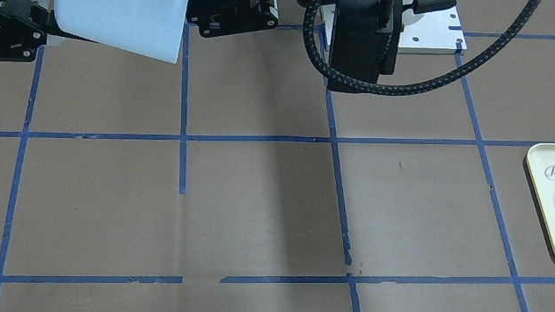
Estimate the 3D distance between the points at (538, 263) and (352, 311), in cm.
29.2
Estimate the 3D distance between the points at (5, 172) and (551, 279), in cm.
81.4
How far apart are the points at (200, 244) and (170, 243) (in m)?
0.043
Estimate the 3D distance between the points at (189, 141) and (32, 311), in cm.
34.2
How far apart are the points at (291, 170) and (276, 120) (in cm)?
9.5
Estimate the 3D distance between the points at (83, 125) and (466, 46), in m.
0.682
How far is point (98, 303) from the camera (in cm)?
82.8
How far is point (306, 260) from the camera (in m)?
0.874
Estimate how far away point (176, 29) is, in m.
0.404
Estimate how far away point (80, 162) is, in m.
0.943
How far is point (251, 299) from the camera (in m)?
0.839
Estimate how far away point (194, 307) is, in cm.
83.1
